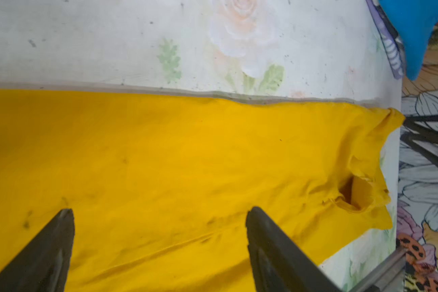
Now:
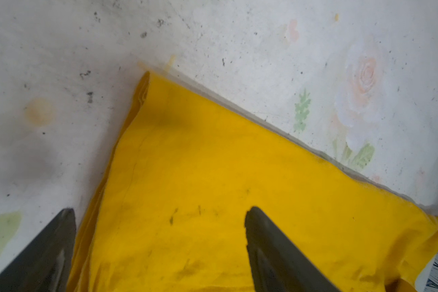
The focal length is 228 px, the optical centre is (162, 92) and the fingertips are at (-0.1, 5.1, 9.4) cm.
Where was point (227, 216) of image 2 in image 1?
[109, 194]
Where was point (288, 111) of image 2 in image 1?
[150, 66]
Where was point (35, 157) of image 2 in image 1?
out of view
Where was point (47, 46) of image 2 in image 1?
out of view
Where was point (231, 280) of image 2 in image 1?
[135, 253]
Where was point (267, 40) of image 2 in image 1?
[87, 3]
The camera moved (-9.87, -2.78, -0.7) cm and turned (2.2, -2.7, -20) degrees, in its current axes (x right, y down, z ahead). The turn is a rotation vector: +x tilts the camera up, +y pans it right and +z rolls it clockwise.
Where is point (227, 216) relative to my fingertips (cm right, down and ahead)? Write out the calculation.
Same point in image 1: (109, 194)
Lens distortion: small
Without the rotation = (109, 194) rotated by (-2.2, 2.7, 20) degrees = (86, 180)
Disparity in x = 86 - 227 = -141 px
Pixels from centre = 86 - 162 = -76 px
Depth = (focal length × move right - pixels from centre × move ahead) / disparity = (228 × (-9.87) - (-76) × (-0.7)) / (-141) = (-2250.36 - 53.2) / (-141) = -2303.56 / (-141) = 16.3 cm
Right of the camera ≈ 4.7 cm
Down from the camera ≈ 8.3 cm
From the fingertips = (right, down, depth) - fingertips = (4.7, 8.3, 16.3) - (-0.1, 5.1, 9.4) = (4.8, 3.2, 6.9) cm
Between the fingers? no
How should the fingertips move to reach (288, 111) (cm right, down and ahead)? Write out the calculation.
Same point in image 1: (150, 66)
Lens distortion: small
Without the rotation = (150, 66) rotated by (-2.2, 2.7, 20) degrees = (169, 74)
Disparity in x = 169 - 288 = -119 px
Pixels from centre = 169 - 162 = 7 px
Depth = (focal length × move right - pixels from centre × move ahead) / disparity = (228 × (-9.87) - 7 × (-0.7)) / (-119) = (-2250.36 - (-4.9)) / (-119) = -2245.46 / (-119) = 18.9 cm
Right of the camera = (x - centre x) × depth / focal length = (288 - 162) × 18.9 / 228 = 10.4 cm
Down from the camera = (y - centre y) × depth / focal length = (111 - 92) × 18.9 / 228 = 1.6 cm
From the fingertips = (right, down, depth) - fingertips = (10.4, 1.6, 18.9) - (-0.1, 5.1, 9.4) = (10.5, -3.5, 9.5) cm
Between the fingers? no
